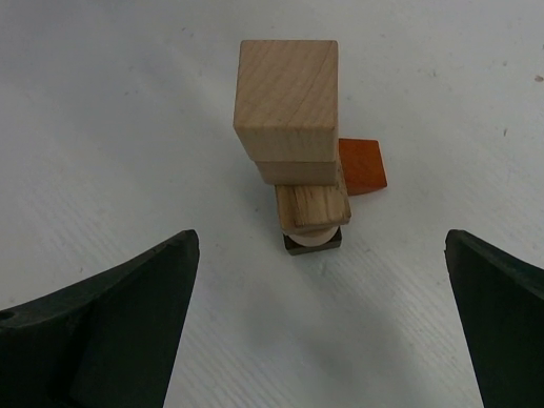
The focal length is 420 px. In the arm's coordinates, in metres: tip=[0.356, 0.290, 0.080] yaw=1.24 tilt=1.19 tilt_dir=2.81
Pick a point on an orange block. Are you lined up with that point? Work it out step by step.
Orange block: at (360, 154)
Where the gripper would land, going straight down: (325, 262)
Gap right in the image ≈ 0.020 m
Gap up in the image ≈ 0.060 m
Image right, in the arm's axes = (cos(yaw), sin(yaw)) = (cos(1.24), sin(1.24)) = (0.325, 0.946)
Image up, in the arm's axes = (-sin(yaw), cos(yaw)) = (-0.946, 0.325)
Move = gap right × image right + gap up × image up = 0.020 × (0.325, 0.946) + 0.060 × (-0.946, 0.325) = (-0.050, 0.038) m
New position = tip + move = (0.356, 0.290) + (-0.050, 0.038) = (0.306, 0.328) m
Length of the move = √((-0.050)² + 0.038²) = 0.063 m
Lined up (within 0.02 m)? 0.063 ≥ 0.02, so no
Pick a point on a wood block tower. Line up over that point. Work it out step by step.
Wood block tower: at (285, 111)
Where the gripper would land, going straight down: (325, 262)
Gap right in the image ≈ -0.011 m
Gap up in the image ≈ 0.026 m
Image right, in the arm's axes = (cos(yaw), sin(yaw)) = (cos(1.24), sin(1.24)) = (0.325, 0.946)
Image up, in the arm's axes = (-sin(yaw), cos(yaw)) = (-0.946, 0.325)
Move = gap right × image right + gap up × image up = -0.011 × (0.325, 0.946) + 0.026 × (-0.946, 0.325) = (-0.028, -0.002) m
New position = tip + move = (0.356, 0.290) + (-0.028, -0.002) = (0.328, 0.288) m
Length of the move = √((-0.028)² + (-0.002)²) = 0.028 m
Lined up before moving (within 0.02 m)? 0.028 ≥ 0.02, so no
